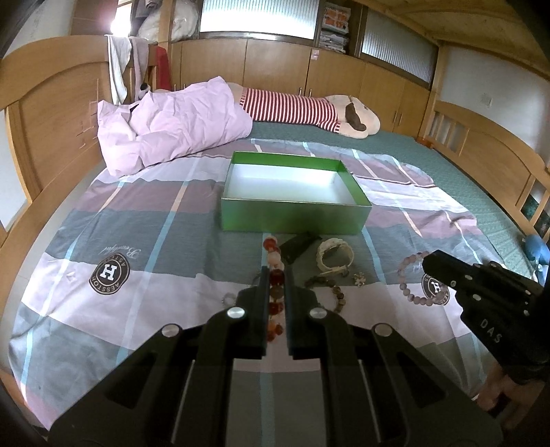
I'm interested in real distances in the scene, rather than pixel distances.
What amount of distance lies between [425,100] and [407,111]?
0.23m

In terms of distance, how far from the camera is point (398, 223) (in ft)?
1.48

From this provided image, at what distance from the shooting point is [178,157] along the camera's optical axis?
0.58 metres

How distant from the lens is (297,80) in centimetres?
107.9

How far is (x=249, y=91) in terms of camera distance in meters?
0.94

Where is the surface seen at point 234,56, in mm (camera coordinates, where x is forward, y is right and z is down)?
(938, -229, -923)

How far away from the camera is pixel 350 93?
3.781 ft

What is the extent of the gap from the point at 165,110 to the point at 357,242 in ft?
2.17

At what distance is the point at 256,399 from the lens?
173mm

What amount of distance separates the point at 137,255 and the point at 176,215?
123 millimetres

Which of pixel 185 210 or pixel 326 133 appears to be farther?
pixel 326 133

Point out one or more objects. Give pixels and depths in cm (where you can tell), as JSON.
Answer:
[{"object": "small brooch", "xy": [359, 277], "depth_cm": 32.2}, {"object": "pale purple bead bracelet", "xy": [409, 294]}, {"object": "pink duvet", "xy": [172, 127], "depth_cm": 54.3}, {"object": "white watch", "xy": [335, 254], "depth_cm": 36.4}, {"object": "green open box", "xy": [296, 215], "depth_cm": 36.1}, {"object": "black strap", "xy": [297, 246], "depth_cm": 34.6}]

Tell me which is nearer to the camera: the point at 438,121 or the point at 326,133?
the point at 326,133

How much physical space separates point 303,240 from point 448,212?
1.861 feet

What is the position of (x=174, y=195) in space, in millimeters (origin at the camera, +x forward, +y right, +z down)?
(446, -231, -51)

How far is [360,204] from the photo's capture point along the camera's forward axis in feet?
1.33

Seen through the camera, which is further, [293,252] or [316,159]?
[316,159]

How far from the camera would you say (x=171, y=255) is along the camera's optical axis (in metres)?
0.32
